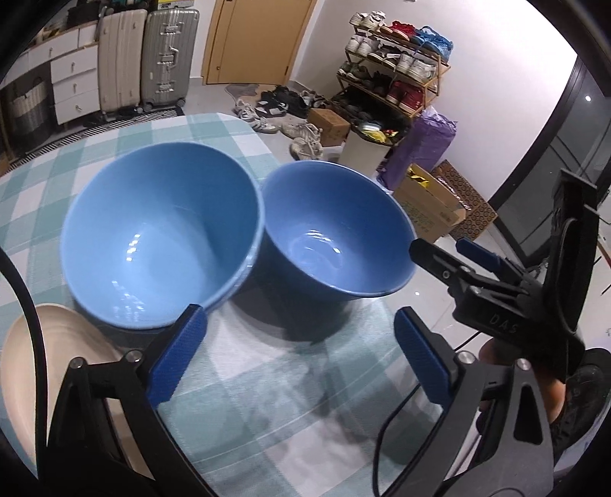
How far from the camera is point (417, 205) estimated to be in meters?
1.231

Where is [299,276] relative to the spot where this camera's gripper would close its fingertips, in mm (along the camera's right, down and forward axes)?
(1, 1, 89)

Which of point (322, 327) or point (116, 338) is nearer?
point (116, 338)

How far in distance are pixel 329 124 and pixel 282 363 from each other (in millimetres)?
1764

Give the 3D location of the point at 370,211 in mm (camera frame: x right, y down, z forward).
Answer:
(107, -41, 336)

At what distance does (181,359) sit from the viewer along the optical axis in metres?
0.079

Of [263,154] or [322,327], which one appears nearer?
[322,327]

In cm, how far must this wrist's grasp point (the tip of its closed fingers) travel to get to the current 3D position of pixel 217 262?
15.9

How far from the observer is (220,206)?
0.855ft

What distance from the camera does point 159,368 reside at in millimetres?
62

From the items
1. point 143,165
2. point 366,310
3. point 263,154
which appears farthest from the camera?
point 263,154

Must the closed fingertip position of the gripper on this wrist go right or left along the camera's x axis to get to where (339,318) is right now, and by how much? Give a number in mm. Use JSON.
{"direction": "right", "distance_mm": 56}

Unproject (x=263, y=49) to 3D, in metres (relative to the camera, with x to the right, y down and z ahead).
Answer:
(-0.407, -2.213, 2.031)

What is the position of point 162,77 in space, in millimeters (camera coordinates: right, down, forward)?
(-1083, -1276, 1276)

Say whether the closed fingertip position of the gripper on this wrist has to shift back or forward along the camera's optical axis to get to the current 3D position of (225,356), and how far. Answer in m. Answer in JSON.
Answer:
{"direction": "forward", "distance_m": 0.096}

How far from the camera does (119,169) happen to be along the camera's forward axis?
210 millimetres

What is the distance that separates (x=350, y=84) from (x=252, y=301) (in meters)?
2.029

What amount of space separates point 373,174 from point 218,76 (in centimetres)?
206.9

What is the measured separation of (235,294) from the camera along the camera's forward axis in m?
0.280

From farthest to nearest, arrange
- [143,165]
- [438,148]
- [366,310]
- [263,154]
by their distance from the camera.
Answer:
[438,148], [263,154], [366,310], [143,165]

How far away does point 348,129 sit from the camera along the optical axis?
177.7 centimetres

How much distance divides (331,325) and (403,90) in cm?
181.0

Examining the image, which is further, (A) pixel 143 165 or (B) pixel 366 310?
(B) pixel 366 310

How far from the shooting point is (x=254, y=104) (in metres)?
1.970

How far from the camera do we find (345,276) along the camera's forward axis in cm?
32.3

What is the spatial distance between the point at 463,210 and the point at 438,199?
0.264 m

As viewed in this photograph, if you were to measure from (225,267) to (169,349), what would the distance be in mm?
179
